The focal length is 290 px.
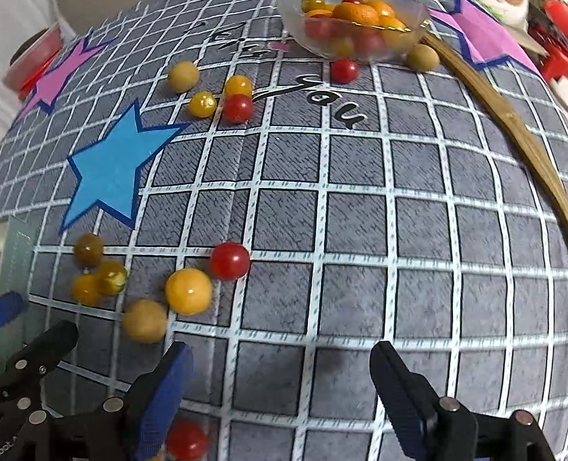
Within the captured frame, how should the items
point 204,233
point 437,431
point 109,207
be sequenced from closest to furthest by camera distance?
point 437,431, point 204,233, point 109,207

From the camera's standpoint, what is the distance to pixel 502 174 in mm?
156

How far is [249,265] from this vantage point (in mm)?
154

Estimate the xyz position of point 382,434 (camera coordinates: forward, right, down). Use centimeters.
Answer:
(11.2, 5.1, 10.1)

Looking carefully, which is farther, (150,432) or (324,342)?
(324,342)

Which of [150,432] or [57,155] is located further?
[57,155]

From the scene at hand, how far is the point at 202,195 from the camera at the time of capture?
17.3 centimetres

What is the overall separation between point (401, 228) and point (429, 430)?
113mm

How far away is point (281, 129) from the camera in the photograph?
0.605ft

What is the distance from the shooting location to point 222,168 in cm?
17.9

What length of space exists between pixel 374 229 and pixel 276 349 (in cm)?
8.2

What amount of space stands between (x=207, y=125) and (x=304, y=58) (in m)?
0.104

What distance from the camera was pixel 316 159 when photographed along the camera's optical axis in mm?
174

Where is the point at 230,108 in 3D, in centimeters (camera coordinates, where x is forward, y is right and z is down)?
(18.2, -3.5, -8.4)

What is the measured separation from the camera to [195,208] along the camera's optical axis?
0.171 m

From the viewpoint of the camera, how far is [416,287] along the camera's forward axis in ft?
0.454

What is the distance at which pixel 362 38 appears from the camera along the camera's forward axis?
169mm

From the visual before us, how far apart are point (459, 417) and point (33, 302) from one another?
0.280 meters

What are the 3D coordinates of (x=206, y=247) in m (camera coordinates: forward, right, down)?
(0.160, -0.044, 0.009)

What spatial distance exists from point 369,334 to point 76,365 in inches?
7.48

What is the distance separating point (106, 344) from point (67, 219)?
11.4cm

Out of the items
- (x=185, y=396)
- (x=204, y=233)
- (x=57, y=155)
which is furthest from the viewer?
(x=57, y=155)

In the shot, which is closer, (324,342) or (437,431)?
(437,431)
